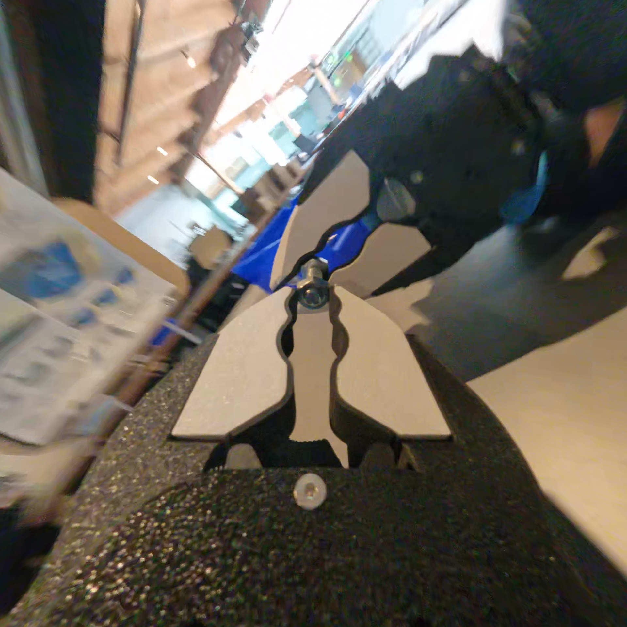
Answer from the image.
<question>Find the distance between the surface at (350,309) and the surface at (308,32).
A: 4.15 meters
B: 7.17 meters
C: 12.39 meters
D: 21.42 meters</question>
<answer>B</answer>
<question>I need to know which is nearer the camera, the surface at (198,323) or the surface at (308,32).
A: the surface at (308,32)
B: the surface at (198,323)</question>
<answer>B</answer>
<question>Depth ordering question: the surface at (435,340) in front of the surface at (350,309) relative to the camera?
A: Yes
B: No</question>
<answer>B</answer>
<question>Tell me the distance between the camera and the surface at (384,68).
A: 20.25 meters
B: 4.72 meters
C: 9.78 meters</question>
<answer>B</answer>
<question>Give the depth of the surface at (526,427) relative to the camera.
A: 0.02 meters
B: 0.07 meters
C: 0.04 meters
D: 0.13 meters</question>
<answer>D</answer>
<question>Give the 3D distance separating the surface at (305,171) and the surface at (198,323).
A: 1.18 meters
B: 2.83 meters
C: 1.83 meters
D: 4.39 meters</question>
<answer>C</answer>
<question>Depth estimate for the surface at (305,171), please.
A: 5.30 meters
B: 2.68 meters</question>
<answer>B</answer>
